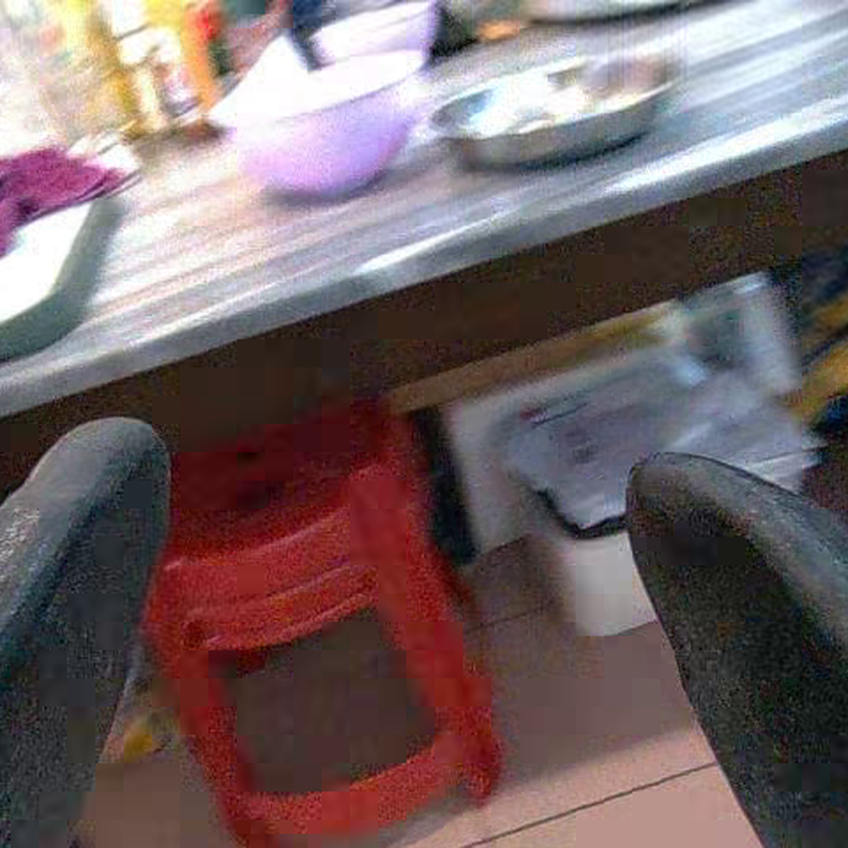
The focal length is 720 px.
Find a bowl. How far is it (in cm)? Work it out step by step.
Pixel: (320, 131)
Edge pixels: (234, 143), (421, 113)
Size in the image = sqrt((421 - 234)^2 + (143 - 113)^2) = 189 px
Actual size: about 12.5 cm
Depth = focal length * actual size / size in the image = 720 * 12.5 / 189 = 47.6 cm
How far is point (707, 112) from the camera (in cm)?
45.0
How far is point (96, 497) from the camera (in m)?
0.08
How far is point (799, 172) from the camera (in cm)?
38.3
